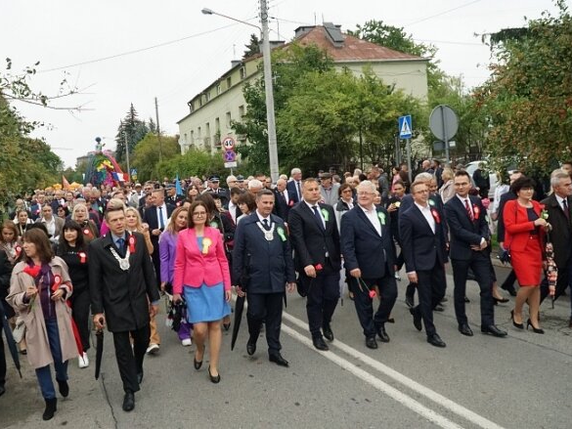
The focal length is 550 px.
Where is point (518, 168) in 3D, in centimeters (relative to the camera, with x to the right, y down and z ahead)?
(415, -82, 1008)

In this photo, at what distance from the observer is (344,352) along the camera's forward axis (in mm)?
6054

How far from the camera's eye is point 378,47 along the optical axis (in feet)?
143

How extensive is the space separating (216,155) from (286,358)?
1467 inches

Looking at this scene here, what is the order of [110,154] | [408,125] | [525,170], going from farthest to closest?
[110,154] → [408,125] → [525,170]

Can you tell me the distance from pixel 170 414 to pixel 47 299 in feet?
5.00

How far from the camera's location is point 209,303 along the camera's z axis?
17.5 ft

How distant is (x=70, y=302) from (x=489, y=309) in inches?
182

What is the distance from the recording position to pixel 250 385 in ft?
17.0

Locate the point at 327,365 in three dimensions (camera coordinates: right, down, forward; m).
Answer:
(0.42, 1.55, 5.64)

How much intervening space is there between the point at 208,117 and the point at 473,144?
2596 cm

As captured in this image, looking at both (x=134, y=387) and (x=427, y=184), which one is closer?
(x=134, y=387)

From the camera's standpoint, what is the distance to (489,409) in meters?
4.43

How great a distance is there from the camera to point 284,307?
826 centimetres

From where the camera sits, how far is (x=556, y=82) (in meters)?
8.57

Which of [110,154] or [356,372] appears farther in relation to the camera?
[110,154]

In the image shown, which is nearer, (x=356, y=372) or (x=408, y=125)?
(x=356, y=372)

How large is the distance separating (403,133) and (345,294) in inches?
266

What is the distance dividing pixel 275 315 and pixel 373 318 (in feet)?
3.89

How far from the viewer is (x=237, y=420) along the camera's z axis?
4.39 m

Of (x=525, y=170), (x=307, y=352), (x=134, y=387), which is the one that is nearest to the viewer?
(x=134, y=387)

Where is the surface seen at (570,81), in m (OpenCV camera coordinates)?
(4.16, -1.95, 8.31)

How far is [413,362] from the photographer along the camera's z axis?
5.65m
